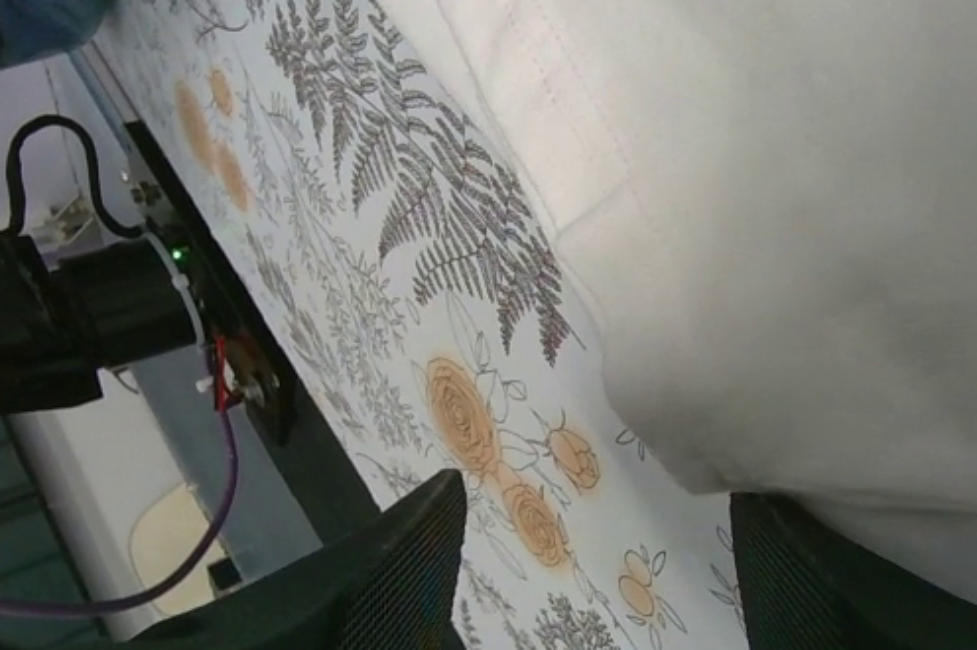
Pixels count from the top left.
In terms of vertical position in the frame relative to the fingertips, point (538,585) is further down.
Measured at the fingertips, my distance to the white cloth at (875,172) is 8 cm.
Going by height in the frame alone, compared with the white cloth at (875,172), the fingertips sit lower.
